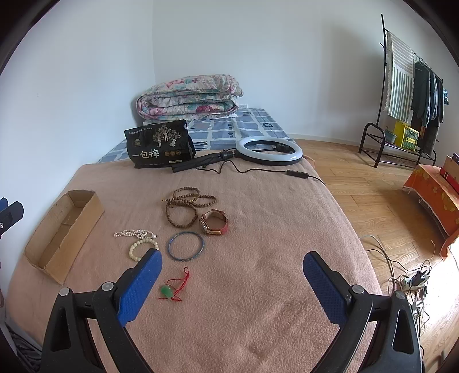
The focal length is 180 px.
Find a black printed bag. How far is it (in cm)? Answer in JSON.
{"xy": [159, 148], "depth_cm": 53.6}
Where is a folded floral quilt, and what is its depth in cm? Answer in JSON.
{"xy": [189, 96], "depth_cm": 103.9}
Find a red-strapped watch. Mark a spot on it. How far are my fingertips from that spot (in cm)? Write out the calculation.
Where the fingertips would meet: pixel (232, 247), depth ≈ 12.9 cm
Red-strapped watch: pixel (214, 222), depth ≈ 37.0 cm
Forward = object depth − fingertip depth = 37.0 − 12.9 = 24.1 cm
Right of the fingertips ≈ -3.6 cm
Down from the fingertips ≈ 1.4 cm
Straight-line distance = √(forward² + right² + down²) = √(24.1² + (-3.6)² + 1.4²) = 24.4 cm
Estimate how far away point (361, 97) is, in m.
1.311
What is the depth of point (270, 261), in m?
0.294
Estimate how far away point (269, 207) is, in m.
0.402
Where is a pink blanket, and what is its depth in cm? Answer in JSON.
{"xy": [258, 287], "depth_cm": 25.6}
